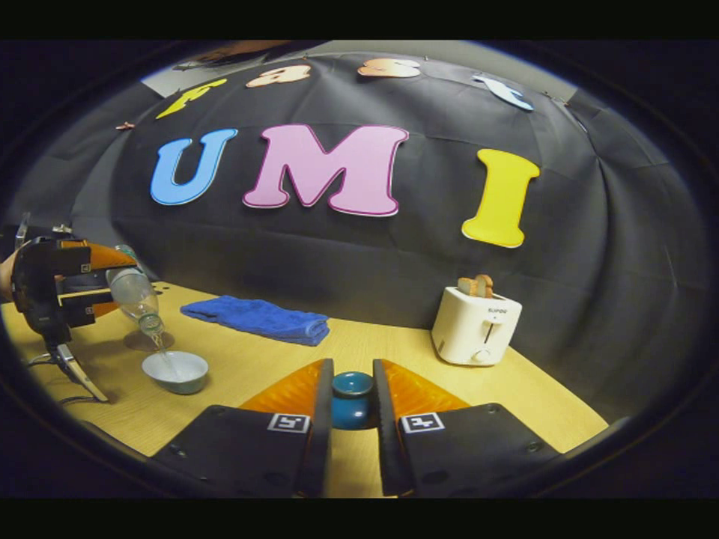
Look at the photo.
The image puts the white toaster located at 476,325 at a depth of thirty-two centimetres.
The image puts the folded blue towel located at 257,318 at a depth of forty-five centimetres.
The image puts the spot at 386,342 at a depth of forty-four centimetres.
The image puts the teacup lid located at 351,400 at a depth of ten centimetres.
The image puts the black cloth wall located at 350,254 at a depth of fifty-one centimetres.
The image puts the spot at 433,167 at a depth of forty-five centimetres.
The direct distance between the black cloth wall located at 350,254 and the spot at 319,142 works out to thirty-two centimetres.
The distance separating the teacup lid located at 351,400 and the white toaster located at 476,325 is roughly thirty centimetres.
